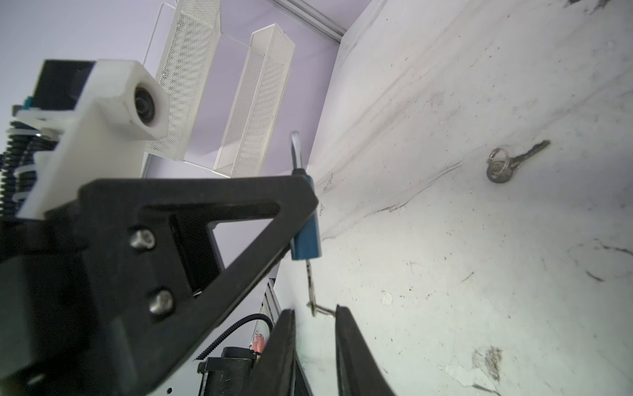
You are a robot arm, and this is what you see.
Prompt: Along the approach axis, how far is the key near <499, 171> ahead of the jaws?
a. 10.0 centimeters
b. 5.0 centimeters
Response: a

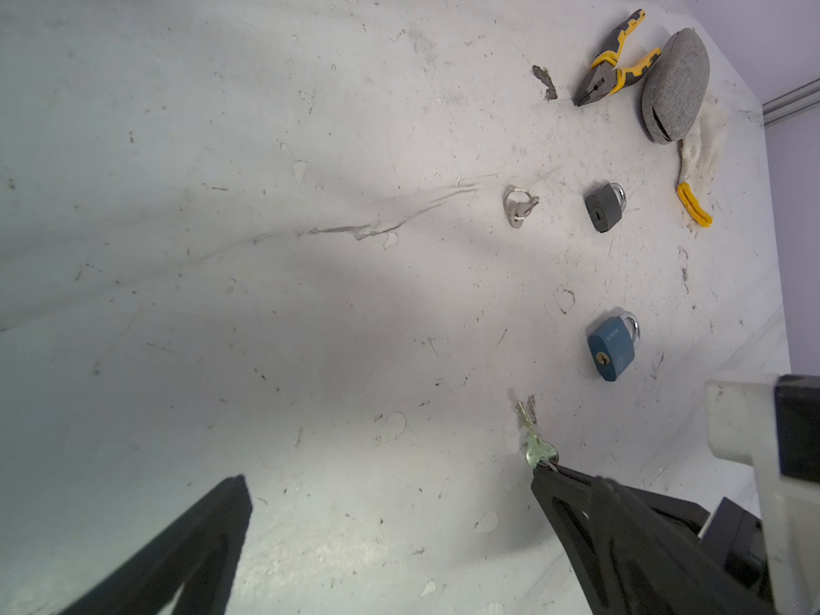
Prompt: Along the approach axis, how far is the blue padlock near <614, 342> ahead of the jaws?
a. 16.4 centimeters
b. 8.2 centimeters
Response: a

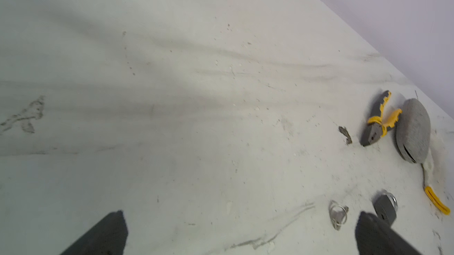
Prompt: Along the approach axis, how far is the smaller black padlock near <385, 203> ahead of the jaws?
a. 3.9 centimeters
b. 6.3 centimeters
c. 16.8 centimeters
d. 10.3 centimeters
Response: c

